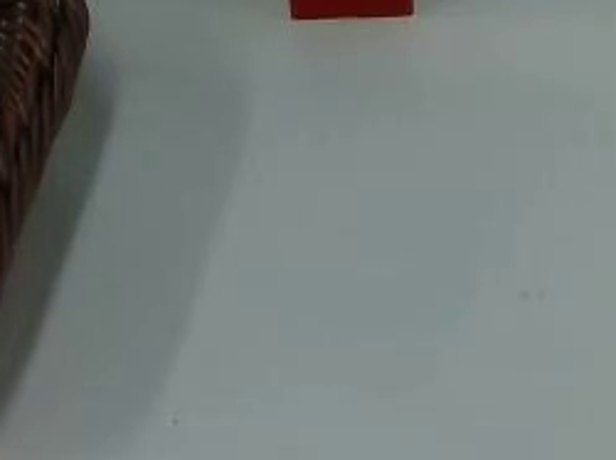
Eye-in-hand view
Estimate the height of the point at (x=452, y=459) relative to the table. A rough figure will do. Around 0 cm
